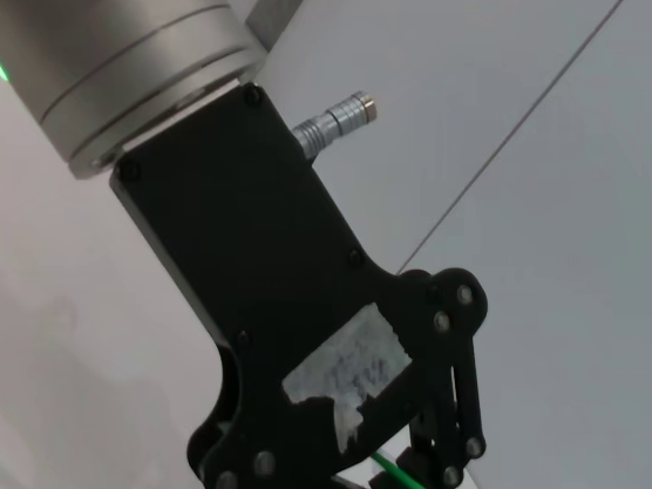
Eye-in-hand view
(1) how far away is pixel (508, 287) from the camera in this shot
Report lengths in mm.
Solution: 529 millimeters.
(2) What distance is pixel (285, 85) from the camera at? Report lengths in mm.
Solution: 874 millimeters.
(3) For this image, determine the depth of pixel (419, 175). Report lengths in mm.
Solution: 634 millimeters.
(4) Please report the distance between the lens and pixel (620, 358). Report lengths in mm.
Solution: 447 millimeters.
(5) If I'm looking through this camera, how far away is pixel (126, 2)? Report lengths in mm.
Solution: 119 millimeters.
